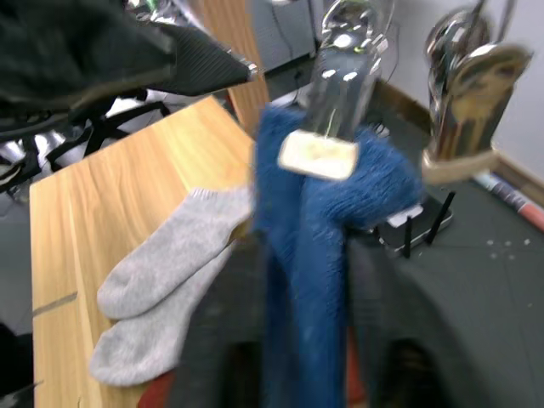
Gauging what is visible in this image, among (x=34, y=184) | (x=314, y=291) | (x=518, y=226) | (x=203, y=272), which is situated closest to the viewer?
(x=314, y=291)

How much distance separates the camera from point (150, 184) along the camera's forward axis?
0.415m

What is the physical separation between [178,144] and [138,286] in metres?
0.225

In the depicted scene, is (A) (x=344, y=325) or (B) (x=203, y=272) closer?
(A) (x=344, y=325)

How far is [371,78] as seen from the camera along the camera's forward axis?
3.74 inches

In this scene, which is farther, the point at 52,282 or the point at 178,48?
the point at 52,282

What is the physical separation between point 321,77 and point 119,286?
28.8 cm

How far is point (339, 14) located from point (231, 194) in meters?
0.281

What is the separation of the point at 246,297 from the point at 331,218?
0.031m

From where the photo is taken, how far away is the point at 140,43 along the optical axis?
8.0 cm

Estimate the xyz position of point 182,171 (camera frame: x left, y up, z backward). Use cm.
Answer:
(11.3, 3.9, -42.0)

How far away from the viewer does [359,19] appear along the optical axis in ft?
0.295

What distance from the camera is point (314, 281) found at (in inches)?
3.31

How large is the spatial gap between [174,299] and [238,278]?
9.49 inches

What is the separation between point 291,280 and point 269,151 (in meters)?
0.040

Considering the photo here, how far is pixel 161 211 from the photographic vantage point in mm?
380

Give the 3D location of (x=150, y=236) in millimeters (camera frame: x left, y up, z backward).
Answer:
(127, -37, -348)

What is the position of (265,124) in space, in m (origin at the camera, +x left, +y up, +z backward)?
(0.002, 0.025, -0.106)

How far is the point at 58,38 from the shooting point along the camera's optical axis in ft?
0.258

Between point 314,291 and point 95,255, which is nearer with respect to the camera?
point 314,291

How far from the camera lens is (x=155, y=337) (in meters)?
0.271

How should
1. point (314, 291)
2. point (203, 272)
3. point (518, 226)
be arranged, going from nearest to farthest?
point (314, 291), point (203, 272), point (518, 226)

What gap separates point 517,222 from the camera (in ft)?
3.227
